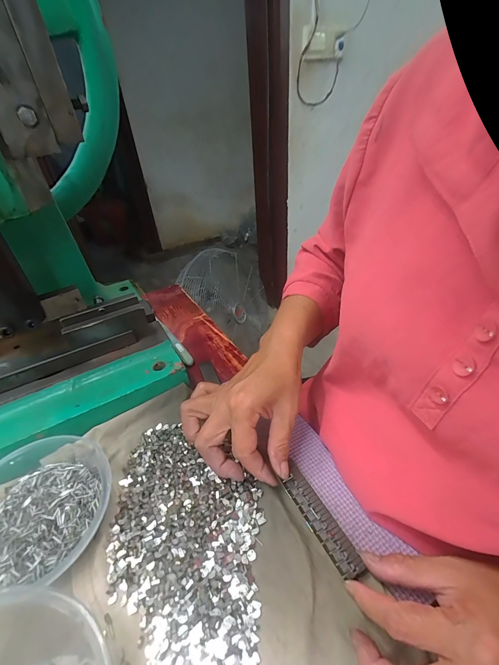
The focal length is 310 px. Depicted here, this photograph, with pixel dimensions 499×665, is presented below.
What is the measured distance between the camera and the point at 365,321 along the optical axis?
245 millimetres

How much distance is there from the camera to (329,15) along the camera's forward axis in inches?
43.53

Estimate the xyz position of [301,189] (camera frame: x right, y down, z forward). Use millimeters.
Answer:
(243, -668, 1468)

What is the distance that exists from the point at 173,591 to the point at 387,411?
21.4cm

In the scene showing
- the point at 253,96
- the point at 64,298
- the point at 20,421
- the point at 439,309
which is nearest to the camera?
the point at 439,309

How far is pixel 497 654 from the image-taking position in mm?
156

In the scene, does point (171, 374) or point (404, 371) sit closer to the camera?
point (404, 371)

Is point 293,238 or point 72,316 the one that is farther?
point 293,238

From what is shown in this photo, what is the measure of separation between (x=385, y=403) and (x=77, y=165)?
501 mm

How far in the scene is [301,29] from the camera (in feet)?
3.724

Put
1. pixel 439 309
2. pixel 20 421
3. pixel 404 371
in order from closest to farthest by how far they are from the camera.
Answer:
pixel 439 309, pixel 404 371, pixel 20 421

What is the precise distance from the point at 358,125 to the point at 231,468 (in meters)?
1.605

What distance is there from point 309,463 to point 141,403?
0.621 feet

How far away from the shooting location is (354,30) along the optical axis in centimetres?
112.0

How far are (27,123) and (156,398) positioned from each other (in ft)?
0.888

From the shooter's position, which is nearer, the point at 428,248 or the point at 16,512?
the point at 428,248

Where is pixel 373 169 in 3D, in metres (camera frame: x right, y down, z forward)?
(0.105, -0.138, 0.265)

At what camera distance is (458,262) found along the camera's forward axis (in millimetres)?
183

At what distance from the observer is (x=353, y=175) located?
282 millimetres

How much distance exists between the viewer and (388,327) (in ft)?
0.731

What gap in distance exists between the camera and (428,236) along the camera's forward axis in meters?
0.200

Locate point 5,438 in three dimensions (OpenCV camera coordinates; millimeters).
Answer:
(-227, 99, 287)

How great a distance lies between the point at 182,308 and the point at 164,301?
0.045 metres
